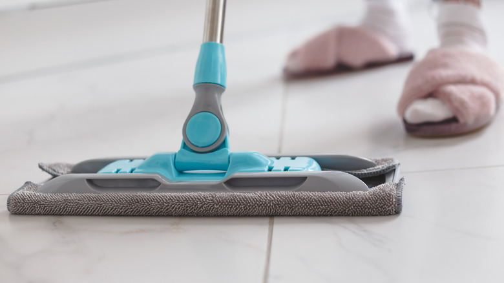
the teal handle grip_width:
32 millimetres
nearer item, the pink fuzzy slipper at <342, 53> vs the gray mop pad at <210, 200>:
the gray mop pad
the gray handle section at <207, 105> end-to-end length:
73 millimetres
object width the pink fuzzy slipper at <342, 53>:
84 millimetres
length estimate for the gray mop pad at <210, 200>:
397 millimetres
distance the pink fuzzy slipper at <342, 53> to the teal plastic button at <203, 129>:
705 millimetres
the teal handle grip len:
44 millimetres
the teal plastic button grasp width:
38 millimetres
